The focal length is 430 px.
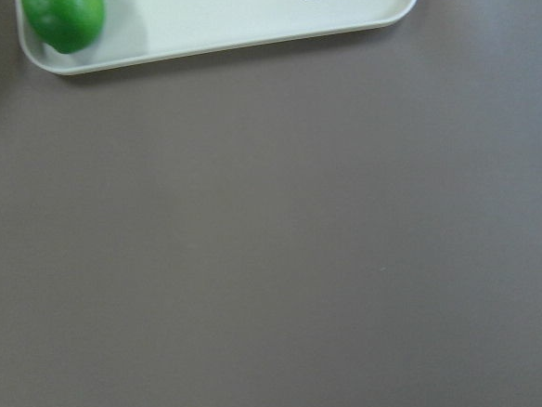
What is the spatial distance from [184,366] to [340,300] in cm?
12.1

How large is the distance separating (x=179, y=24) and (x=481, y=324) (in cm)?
31.9

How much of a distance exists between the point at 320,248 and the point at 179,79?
16.9 cm

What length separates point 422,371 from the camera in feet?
1.00

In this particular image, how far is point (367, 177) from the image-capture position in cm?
32.3

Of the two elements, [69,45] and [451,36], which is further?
[451,36]

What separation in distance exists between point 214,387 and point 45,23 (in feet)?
0.92

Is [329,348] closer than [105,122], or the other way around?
[329,348]

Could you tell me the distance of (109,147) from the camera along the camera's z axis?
1.080ft

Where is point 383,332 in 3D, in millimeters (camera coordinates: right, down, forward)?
(81, 92, 310)

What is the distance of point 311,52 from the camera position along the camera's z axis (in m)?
0.34

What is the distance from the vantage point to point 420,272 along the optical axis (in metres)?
0.31

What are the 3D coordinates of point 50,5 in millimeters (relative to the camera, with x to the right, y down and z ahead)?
(-152, -137, 297)

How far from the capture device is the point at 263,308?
1.028 feet

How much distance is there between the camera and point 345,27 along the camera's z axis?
329mm

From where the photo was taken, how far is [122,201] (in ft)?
1.06

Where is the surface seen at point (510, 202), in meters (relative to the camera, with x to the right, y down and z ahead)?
(0.179, -0.001, 0.319)

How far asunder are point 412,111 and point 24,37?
0.990 feet

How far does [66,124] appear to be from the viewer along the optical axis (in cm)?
33.2

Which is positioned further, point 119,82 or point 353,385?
point 119,82

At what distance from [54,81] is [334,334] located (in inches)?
11.28
